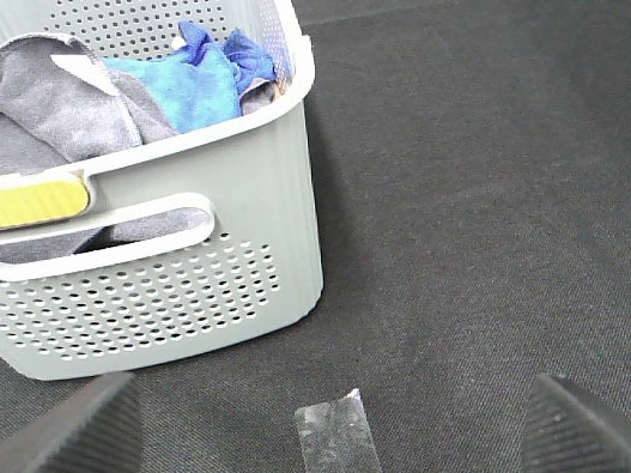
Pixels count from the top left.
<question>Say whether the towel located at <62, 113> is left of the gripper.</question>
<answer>Yes</answer>
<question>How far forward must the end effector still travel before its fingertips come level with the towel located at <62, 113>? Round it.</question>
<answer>32cm</answer>
